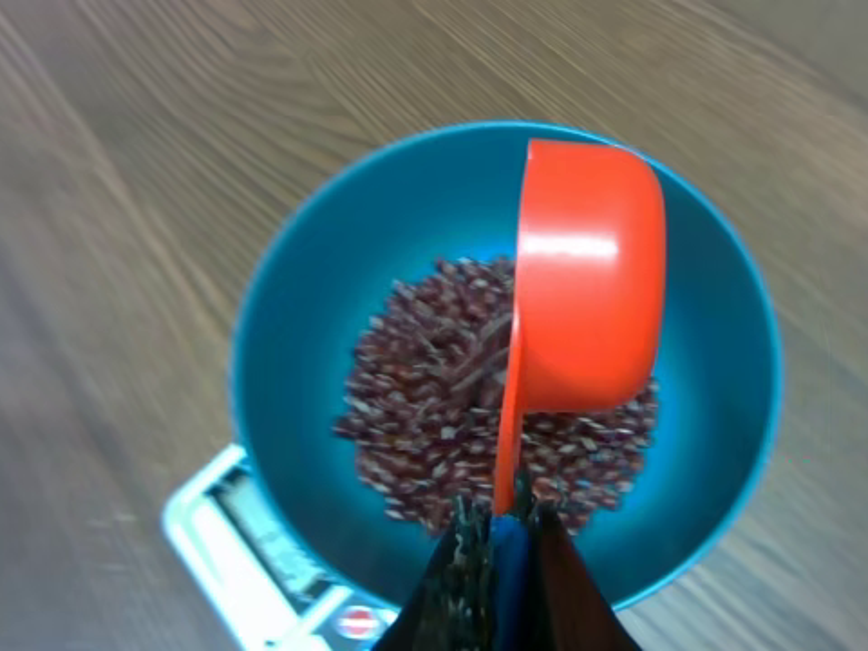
The lateral offset of the bowl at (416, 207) from the gripper fingertips is 4 centimetres left.
To aim the arm at the white scale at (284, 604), jog it 9 centimetres left and 12 centimetres down.
Distance from the claw tips to the scoop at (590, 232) is estimated at 6 centimetres.
